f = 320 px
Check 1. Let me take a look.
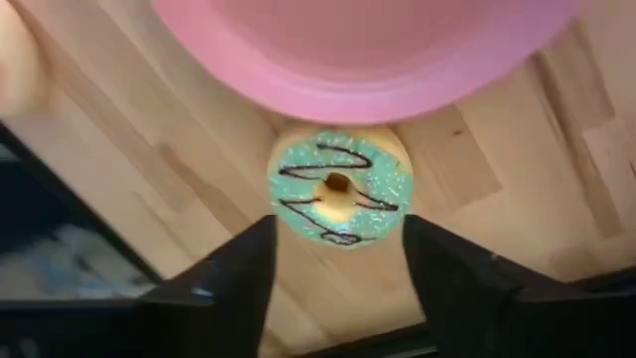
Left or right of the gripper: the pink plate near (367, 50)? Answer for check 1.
right

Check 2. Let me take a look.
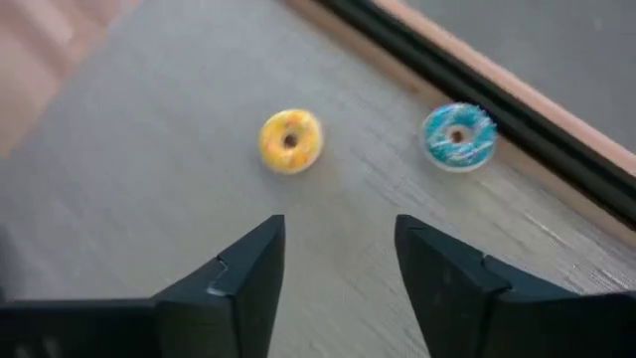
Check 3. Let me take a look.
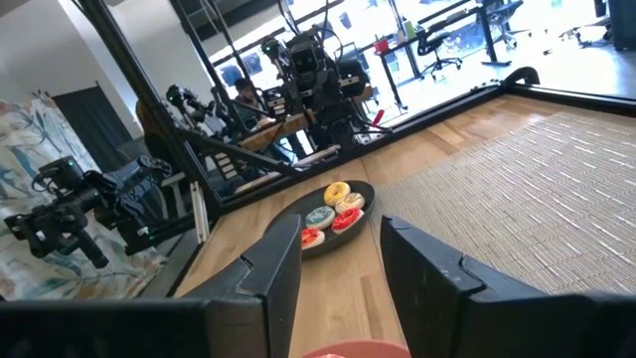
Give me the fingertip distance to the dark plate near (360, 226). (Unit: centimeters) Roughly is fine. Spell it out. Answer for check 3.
thirty-seven centimetres

